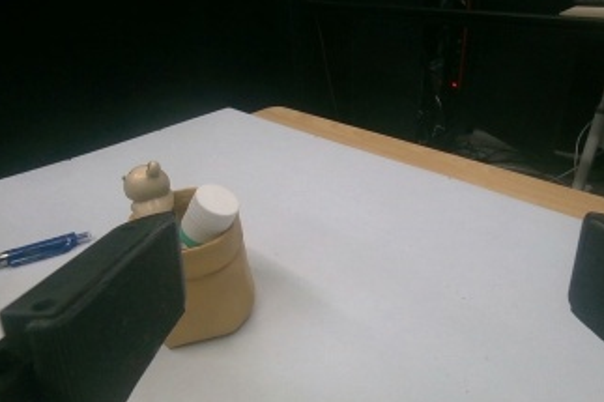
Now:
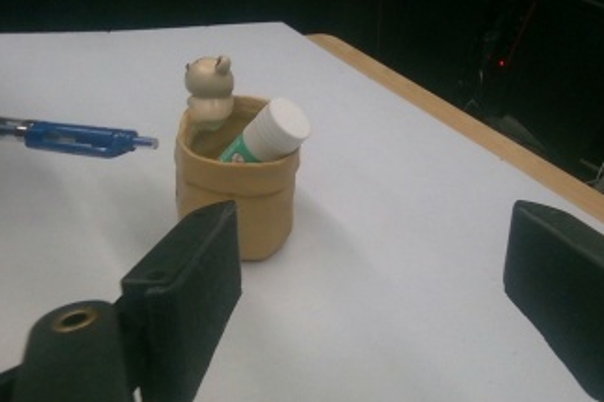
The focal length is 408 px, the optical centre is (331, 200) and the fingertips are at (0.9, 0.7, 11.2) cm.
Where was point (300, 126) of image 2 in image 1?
[227, 204]
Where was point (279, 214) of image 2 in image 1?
[235, 286]
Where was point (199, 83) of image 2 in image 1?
[136, 189]
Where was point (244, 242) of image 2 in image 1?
[207, 320]
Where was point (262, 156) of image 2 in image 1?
[201, 238]
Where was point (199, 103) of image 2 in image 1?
[141, 207]
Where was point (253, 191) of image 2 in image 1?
[200, 272]
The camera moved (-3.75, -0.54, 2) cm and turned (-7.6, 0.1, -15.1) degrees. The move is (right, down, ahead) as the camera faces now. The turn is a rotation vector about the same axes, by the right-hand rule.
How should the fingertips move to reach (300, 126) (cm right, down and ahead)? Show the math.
Match in image 1: (227, 204)
Lens distortion: small
Corrected for the turn = (227, 204) rotated by (7.6, -0.1, 15.1) degrees = (235, 122)
Disparity in x = 235 − 300 = -65 px
Pixels from centre = 235 − 331 = -96 px
Depth = (focal length × move right − pixels from centre × move ahead) / disparity = (408 × (-3.75) − (-96) × 2) / (-65) = (-1530 − (-192)) / (-65) = -1338 / (-65) = 20.6 cm
Right of the camera = (x − centre x) × depth / focal length = (300 − 331) × 20.6 / 408 = -1.6 cm
Down from the camera = (y − centre y) × depth / focal length = (126 − 200) × 20.6 / 408 = -3.7 cm
Offset = (right, down, depth) − fingertips = (-1.6, -3.7, 20.6) − (0.9, 0.7, 11.2) = (-2.5, -4.4, 9.4) cm
Between the fingers? no
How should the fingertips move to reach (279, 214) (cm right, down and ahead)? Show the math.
Match in image 1: (235, 286)
Lens distortion: small
Corrected for the turn = (235, 286) rotated by (7.6, -0.1, 15.1) degrees = (224, 204)
Disparity in x = 224 − 279 = -55 px
Pixels from centre = 224 − 331 = -107 px
Depth = (focal length × move right − pixels from centre × move ahead) / disparity = (408 × (-3.75) − (-107) × 2) / (-55) = (-1530 − (-214)) / (-55) = -1316 / (-55) = 23.9 cm
Right of the camera = (x − centre x) × depth / focal length = (279 − 331) × 23.9 / 408 = -3.0 cm
Down from the camera = (y − centre y) × depth / focal length = (214 − 200) × 23.9 / 408 = 0.8 cm
Offset = (right, down, depth) − fingertips = (-3.0, 0.8, 23.9) − (0.9, 0.7, 11.2) = (-3.9, 0.1, 12.7) cm
Between the fingers? no
